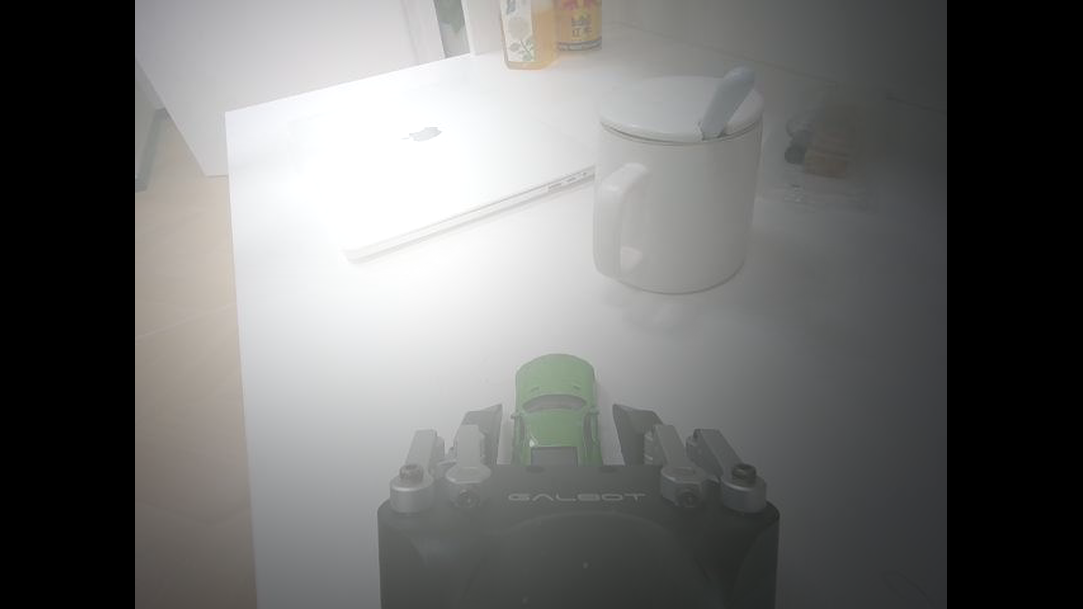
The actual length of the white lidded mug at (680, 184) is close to 0.116 m.
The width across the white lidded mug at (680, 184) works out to 0.082 m.
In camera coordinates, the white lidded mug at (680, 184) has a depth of 0.234 m.
